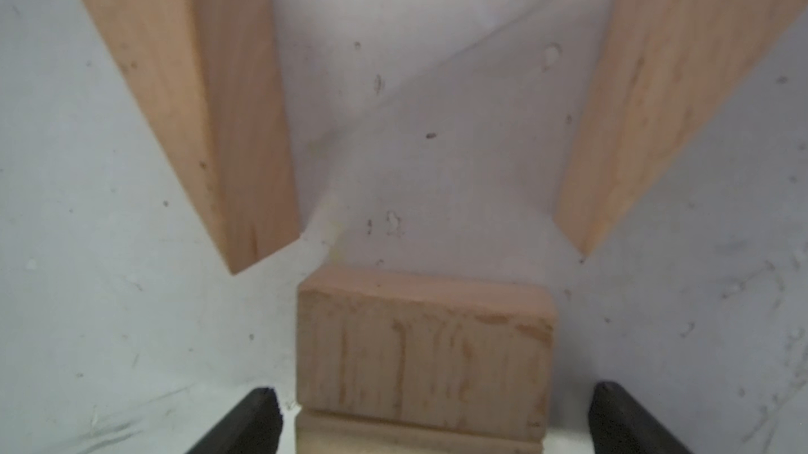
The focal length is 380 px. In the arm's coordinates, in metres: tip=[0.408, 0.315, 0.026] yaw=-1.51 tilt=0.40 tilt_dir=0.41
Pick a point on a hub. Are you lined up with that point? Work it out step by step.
Hub: at (422, 352)
Spot straight below the gripper: (433, 408)
Error right in the image ≈ -0.002 m
Error up in the image ≈ 0.017 m
Image right, in the arm's axes = (cos(yaw), sin(yaw)) = (cos(-1.51), sin(-1.51)) = (0.061, -0.998)
Image up, in the arm's axes = (-sin(yaw), cos(yaw)) = (0.998, 0.061)
Move = error right × image right + error up × image up = -0.002 × (0.061, -0.998) + 0.017 × (0.998, 0.061) = (0.017, 0.003) m
Target = tip + move = (0.408, 0.315) + (0.017, 0.003) = (0.425, 0.318) m
Length of the move = √(0.017² + 0.003²) = 0.017 m
Lined up (within 0.02 m)? 0.017 < 0.02, so yes
